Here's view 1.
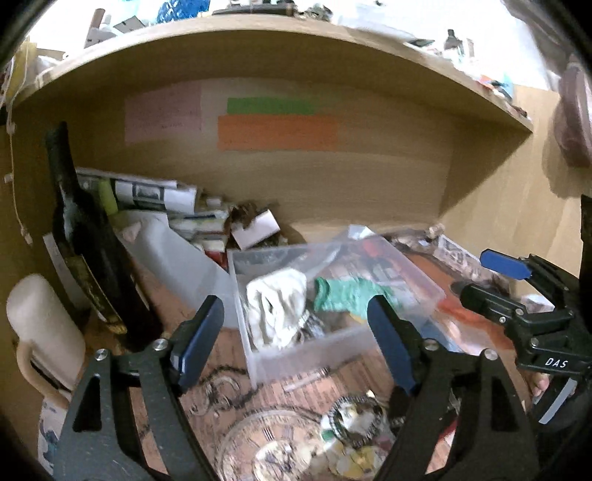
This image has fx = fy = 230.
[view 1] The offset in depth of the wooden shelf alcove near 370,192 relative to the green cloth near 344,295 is one hundred eighty millimetres.
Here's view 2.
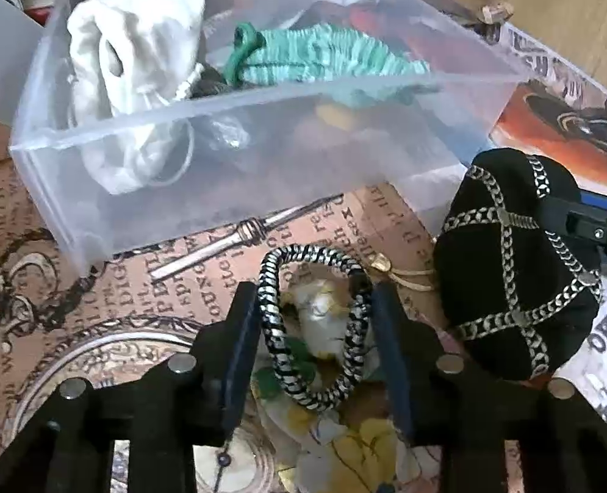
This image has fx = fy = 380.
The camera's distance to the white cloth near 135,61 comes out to one hundred twenty-three millimetres.
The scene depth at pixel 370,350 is one hundred twenty-five millimetres.
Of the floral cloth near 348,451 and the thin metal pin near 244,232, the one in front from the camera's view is the floral cloth.
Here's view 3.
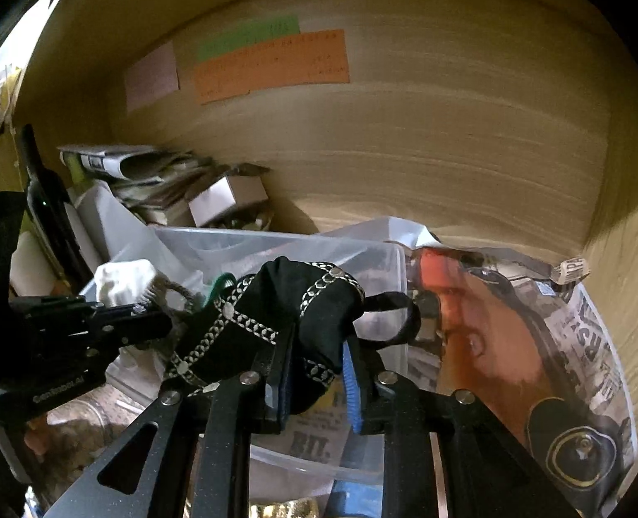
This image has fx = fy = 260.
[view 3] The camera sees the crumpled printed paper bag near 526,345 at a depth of one hundred seventy-one millimetres.
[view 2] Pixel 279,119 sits one hundred thirty millimetres from the camera.
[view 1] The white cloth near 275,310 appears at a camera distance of two hundred thirty-one millimetres.
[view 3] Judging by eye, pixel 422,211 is two hundred seventy-two millimetres from the camera.
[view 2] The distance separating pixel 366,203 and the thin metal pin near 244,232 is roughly sixty-seven millimetres.
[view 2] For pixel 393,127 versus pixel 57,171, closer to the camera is pixel 57,171.
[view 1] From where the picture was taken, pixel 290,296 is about two hundred thirty-two millimetres away.
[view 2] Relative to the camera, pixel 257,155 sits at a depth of one hundred forty-four millimetres.
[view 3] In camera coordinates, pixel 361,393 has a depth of seventy millimetres.
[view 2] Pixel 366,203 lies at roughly one hundred ninety-eight millimetres from the camera.
